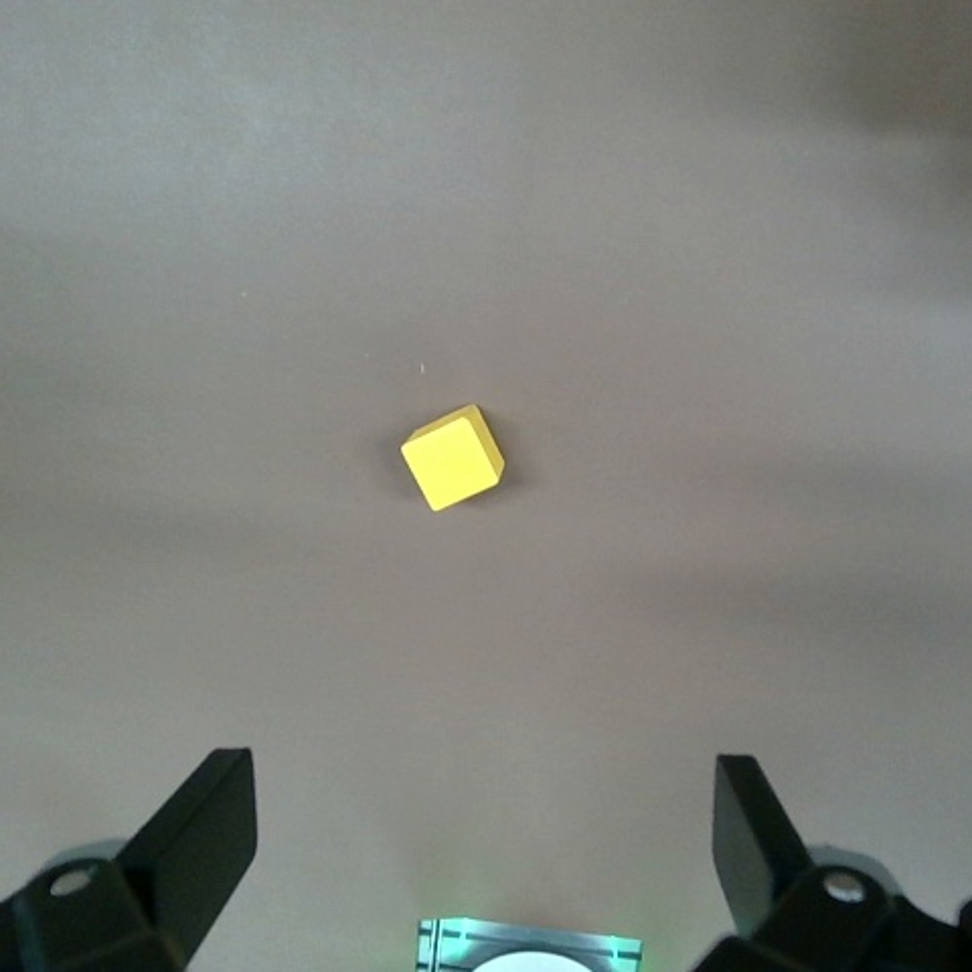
The yellow block sits fifty-one centimetres from the camera.
Edge to edge, the yellow block spans six centimetres.
